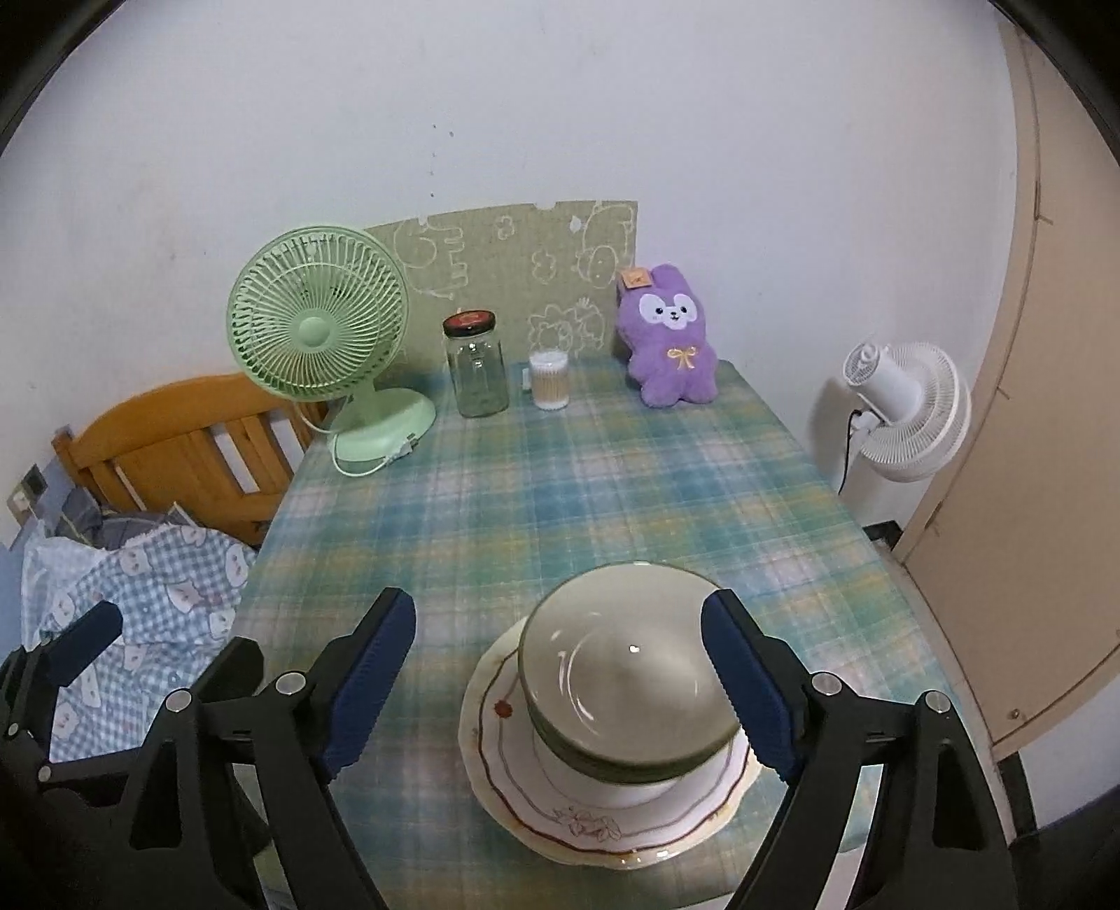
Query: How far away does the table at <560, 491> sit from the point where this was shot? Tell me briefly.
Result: About 48 centimetres.
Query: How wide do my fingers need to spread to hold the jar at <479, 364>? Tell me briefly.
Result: roughly 7 centimetres
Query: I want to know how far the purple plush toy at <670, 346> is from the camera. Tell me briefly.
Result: Depth: 57 centimetres.
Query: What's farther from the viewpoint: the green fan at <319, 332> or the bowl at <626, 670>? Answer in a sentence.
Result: It would be the green fan.
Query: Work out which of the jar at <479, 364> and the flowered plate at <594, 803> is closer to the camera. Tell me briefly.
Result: Closer: the flowered plate
